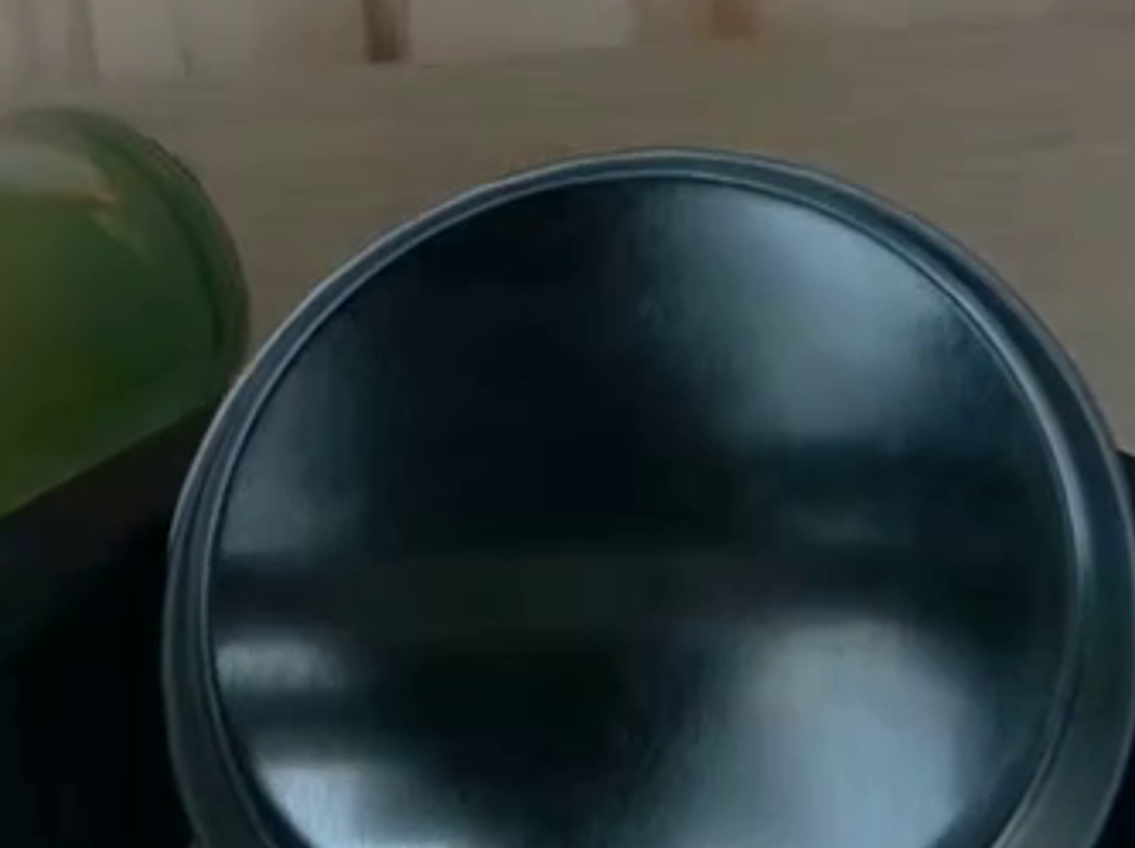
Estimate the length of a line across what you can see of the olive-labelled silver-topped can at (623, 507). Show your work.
True span: about 6.8 cm
Edge pixels: (182, 507), (1126, 507)
Span in pixels = 1126 - 182 = 944 px
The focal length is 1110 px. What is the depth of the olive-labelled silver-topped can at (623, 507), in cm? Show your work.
Depth = focal length * true span / span in pixels = 1110 * 6.8 / 944 = 8.0 cm
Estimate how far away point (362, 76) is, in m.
0.179
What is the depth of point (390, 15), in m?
0.222
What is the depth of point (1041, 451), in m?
0.079
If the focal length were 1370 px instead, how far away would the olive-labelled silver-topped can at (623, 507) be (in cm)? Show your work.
Depth = focal length * true span / span in pixels = 1370 * 6.8 / 944 = 9.9 cm
